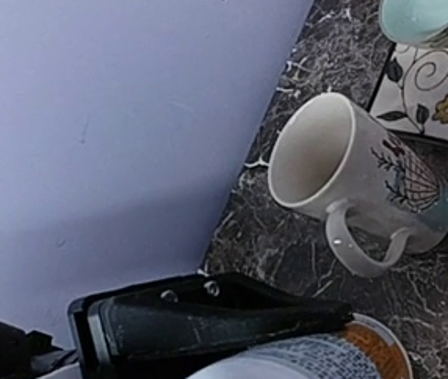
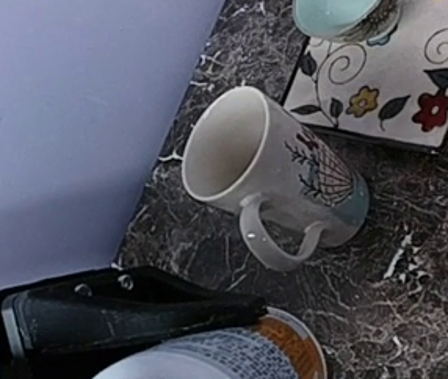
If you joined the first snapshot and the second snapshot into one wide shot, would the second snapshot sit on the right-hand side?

yes

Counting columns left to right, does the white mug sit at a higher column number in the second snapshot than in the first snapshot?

no

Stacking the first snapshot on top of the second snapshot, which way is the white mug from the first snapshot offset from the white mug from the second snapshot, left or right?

right

